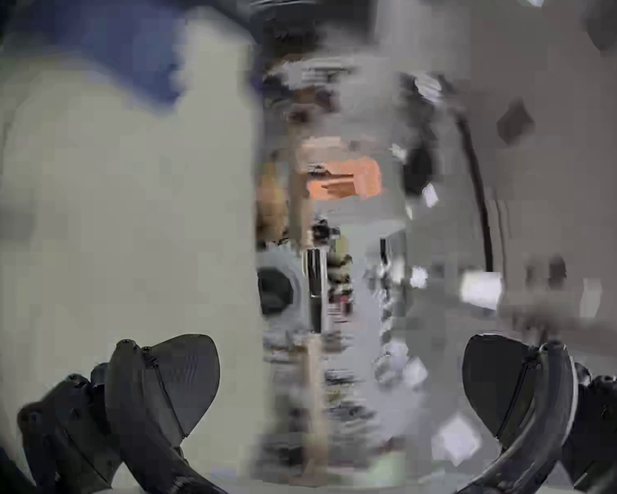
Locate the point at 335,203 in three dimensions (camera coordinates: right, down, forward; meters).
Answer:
(0.776, -1.249, 6.488)

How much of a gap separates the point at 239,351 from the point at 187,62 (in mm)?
993

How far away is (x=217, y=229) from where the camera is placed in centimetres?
71.1

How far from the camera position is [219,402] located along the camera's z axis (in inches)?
25.42

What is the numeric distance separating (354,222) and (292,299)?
17.035 ft

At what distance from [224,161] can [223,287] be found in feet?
1.414

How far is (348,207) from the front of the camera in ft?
21.117

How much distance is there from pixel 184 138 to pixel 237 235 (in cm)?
47.2

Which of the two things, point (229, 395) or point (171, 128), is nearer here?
point (171, 128)

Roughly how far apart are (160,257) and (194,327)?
0.743 ft

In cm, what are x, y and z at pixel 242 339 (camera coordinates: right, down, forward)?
(-28.5, 39.0, 90.9)

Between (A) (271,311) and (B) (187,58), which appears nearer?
(B) (187,58)

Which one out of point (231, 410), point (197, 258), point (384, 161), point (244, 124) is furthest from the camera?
point (384, 161)

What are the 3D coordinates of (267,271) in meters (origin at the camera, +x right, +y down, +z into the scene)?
(-0.282, 0.168, 1.560)

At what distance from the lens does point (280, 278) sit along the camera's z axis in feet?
5.059

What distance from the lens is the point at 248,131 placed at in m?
0.962

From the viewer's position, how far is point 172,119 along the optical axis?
0.425 m

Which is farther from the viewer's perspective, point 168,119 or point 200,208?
point 200,208

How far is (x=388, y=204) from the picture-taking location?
20.665 feet

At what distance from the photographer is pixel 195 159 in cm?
55.2

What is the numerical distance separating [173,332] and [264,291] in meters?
1.110

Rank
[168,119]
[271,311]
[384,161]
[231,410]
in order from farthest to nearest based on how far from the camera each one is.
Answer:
[384,161] → [271,311] → [231,410] → [168,119]

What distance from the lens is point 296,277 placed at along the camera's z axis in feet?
4.942
